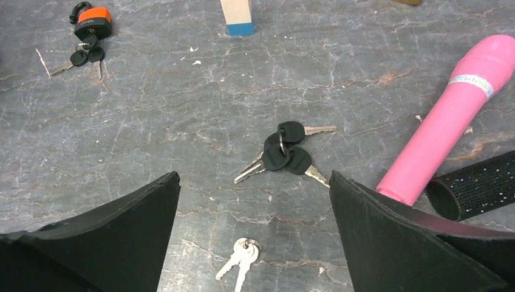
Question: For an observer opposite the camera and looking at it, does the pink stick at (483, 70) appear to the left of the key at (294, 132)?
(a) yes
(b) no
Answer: a

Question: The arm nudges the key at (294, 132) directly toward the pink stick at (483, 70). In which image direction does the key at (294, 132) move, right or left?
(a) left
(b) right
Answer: b

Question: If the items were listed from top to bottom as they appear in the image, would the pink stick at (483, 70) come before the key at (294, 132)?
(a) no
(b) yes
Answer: b

